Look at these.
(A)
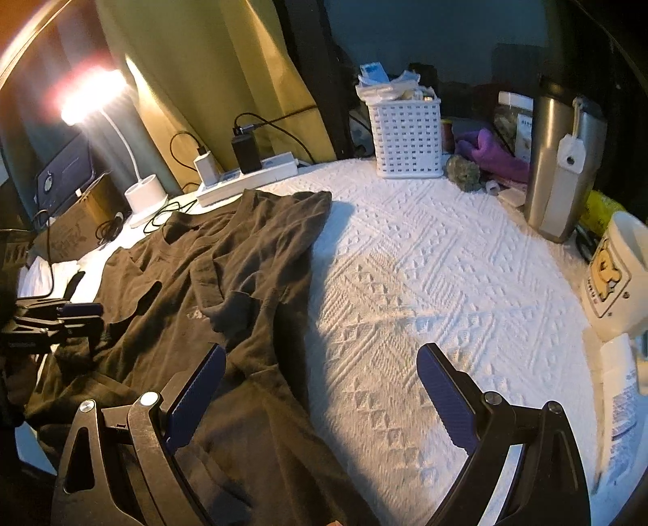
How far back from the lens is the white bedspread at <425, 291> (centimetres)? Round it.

19 centimetres

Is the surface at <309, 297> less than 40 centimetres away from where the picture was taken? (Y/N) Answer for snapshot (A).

Y

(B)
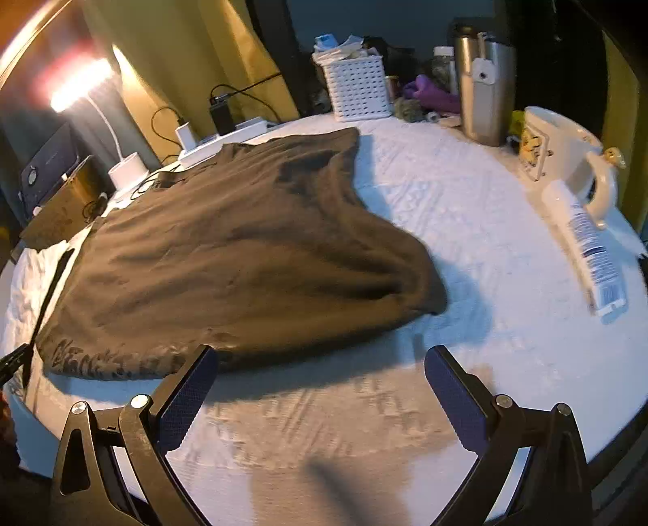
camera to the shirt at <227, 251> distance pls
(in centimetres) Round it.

20 centimetres

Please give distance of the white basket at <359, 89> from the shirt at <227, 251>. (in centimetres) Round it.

34 centimetres

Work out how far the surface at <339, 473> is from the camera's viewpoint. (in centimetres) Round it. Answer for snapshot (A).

10 centimetres

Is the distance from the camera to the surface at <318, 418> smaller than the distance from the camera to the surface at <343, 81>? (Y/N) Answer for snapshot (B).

Y

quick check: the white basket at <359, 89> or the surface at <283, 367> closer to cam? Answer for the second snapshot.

the surface at <283, 367>

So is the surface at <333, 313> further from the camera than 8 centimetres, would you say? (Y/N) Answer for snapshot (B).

Y

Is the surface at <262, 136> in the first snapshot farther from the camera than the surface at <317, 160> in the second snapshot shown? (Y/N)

Y

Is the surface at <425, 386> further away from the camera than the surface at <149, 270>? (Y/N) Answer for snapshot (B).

N

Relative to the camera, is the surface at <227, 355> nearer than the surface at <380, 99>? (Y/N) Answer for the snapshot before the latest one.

Y

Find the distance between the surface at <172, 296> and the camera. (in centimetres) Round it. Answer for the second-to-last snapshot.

23 centimetres

